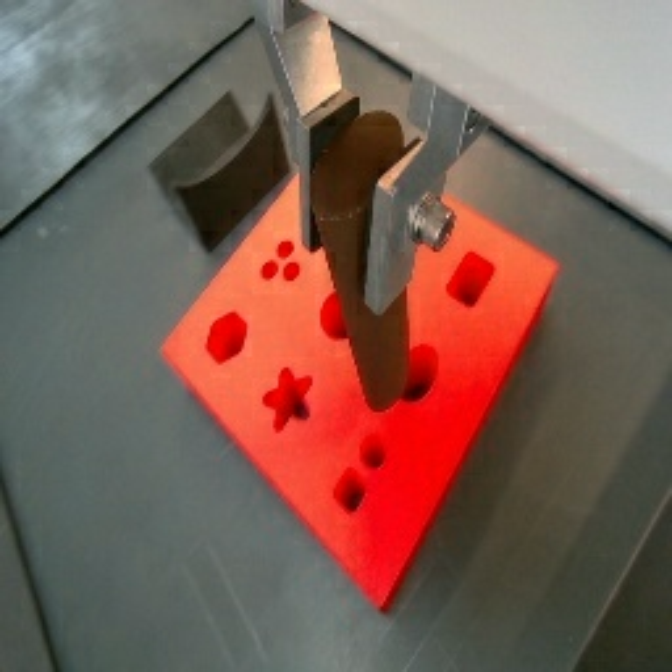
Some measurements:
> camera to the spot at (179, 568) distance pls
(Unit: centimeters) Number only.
31.7
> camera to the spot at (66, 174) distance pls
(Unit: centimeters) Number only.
52.4
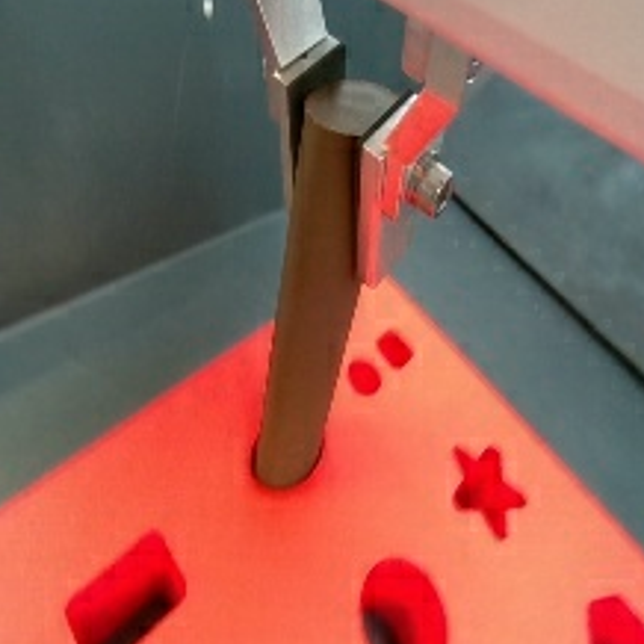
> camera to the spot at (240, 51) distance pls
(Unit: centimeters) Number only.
30.1
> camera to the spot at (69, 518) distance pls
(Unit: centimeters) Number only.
16.8
